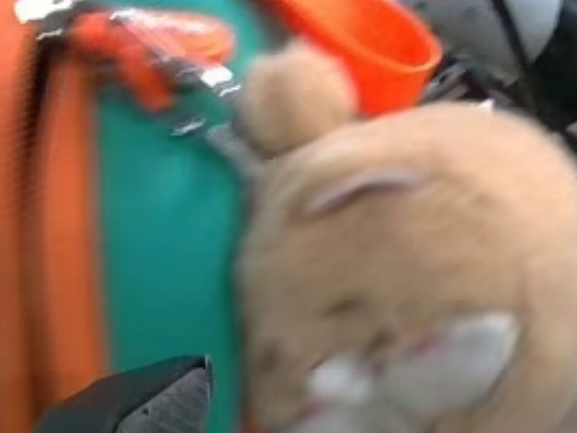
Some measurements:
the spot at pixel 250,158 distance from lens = 16.5 cm
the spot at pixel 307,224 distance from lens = 15.8 cm
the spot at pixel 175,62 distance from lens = 16.3 cm
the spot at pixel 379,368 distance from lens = 15.5 cm
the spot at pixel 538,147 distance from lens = 16.9 cm
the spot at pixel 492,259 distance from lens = 15.4 cm
